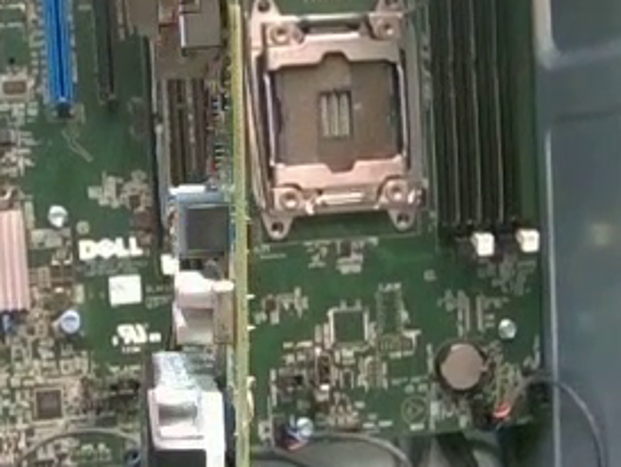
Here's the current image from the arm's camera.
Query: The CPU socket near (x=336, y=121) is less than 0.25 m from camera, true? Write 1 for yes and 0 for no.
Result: 0
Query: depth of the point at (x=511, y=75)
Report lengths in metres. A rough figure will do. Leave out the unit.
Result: 0.41
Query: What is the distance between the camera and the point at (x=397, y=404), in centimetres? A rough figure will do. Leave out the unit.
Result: 41
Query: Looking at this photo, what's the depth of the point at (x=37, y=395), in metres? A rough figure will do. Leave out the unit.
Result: 0.36
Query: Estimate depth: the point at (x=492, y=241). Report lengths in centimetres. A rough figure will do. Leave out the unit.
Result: 40
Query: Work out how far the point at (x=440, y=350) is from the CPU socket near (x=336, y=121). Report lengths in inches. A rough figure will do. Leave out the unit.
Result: 4
